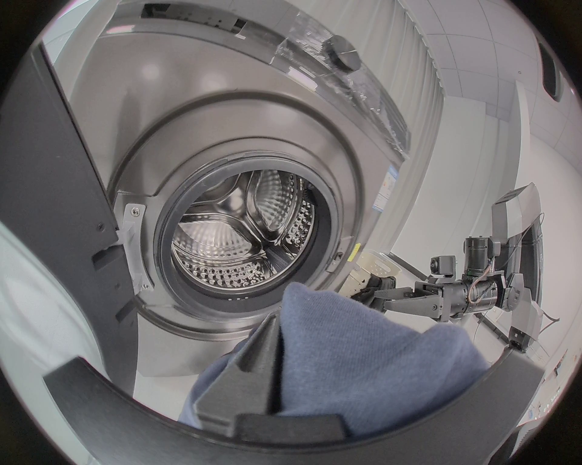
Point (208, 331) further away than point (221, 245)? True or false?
False
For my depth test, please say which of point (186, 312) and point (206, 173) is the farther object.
Point (186, 312)
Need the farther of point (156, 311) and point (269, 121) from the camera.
Point (156, 311)
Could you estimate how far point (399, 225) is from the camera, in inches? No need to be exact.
78 inches
